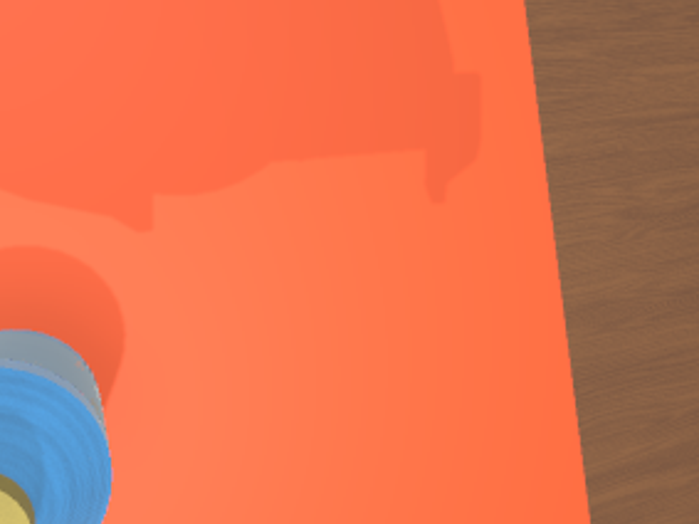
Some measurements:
**Question:** which one is more distant pixel <16, 97> or pixel <505, 433>
[A] pixel <16, 97>
[B] pixel <505, 433>
**Answer:** B

**Question:** How far back from the lens is pixel <687, 376>?
[A] 906 millimetres
[B] 442 millimetres
[C] 633 millimetres
[D] 1296 millimetres
**Answer:** D

**Question:** Judge whether pixel <324, 60> lies more than 200 millimetres away from the camera.
[A] No
[B] Yes
**Answer:** B

**Question:** Give me the range from the camera to pixel <151, 97>.
[A] 972 millimetres
[B] 583 millimetres
[C] 350 millimetres
**Answer:** C

**Question:** how far away is pixel <351, 240> from the camera in this shot
[A] 383 millimetres
[B] 191 millimetres
[C] 47 millimetres
[D] 95 millimetres
**Answer:** A

**Question:** How far is pixel <151, 97> away from pixel <16, 97>?
[A] 32 millimetres
[B] 56 millimetres
[C] 98 millimetres
**Answer:** B

